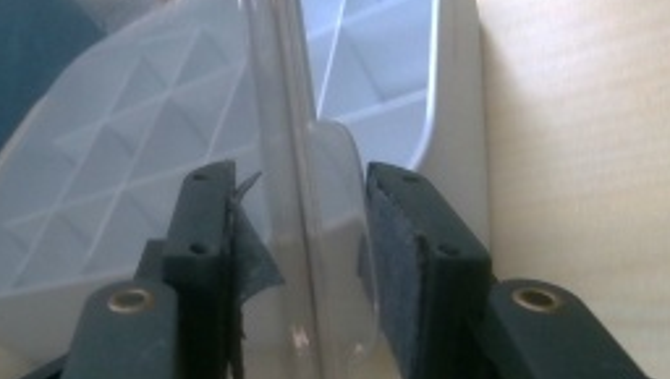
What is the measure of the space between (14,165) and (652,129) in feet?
0.844

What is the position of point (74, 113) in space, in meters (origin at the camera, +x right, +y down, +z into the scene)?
(-0.103, -0.030, 0.213)

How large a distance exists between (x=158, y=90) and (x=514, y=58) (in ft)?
0.618

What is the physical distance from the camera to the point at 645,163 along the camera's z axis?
9.25 inches

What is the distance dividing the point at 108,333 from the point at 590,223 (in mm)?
206

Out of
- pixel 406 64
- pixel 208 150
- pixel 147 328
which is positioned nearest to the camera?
pixel 147 328

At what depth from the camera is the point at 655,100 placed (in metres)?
0.250

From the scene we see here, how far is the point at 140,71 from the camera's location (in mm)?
203

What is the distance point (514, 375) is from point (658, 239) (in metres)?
0.175

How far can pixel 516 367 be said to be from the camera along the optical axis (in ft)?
0.213

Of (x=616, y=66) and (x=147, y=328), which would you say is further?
(x=616, y=66)

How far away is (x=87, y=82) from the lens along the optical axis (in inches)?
8.25

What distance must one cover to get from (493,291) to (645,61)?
0.231 m

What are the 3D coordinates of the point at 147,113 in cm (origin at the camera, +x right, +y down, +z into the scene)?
(-6.9, -2.8, 20.3)

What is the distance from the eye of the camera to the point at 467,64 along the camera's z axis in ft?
0.855

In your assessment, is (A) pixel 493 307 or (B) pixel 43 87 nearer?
(A) pixel 493 307

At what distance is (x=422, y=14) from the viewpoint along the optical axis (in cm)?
29.0

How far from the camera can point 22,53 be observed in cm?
20.9

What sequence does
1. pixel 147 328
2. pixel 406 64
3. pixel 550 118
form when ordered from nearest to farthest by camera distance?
1. pixel 147 328
2. pixel 550 118
3. pixel 406 64

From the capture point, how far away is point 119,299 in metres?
0.067

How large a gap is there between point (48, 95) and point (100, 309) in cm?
18.1

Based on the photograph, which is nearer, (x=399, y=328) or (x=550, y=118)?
(x=399, y=328)

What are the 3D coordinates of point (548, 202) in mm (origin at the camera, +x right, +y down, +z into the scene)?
(84, 5, 243)
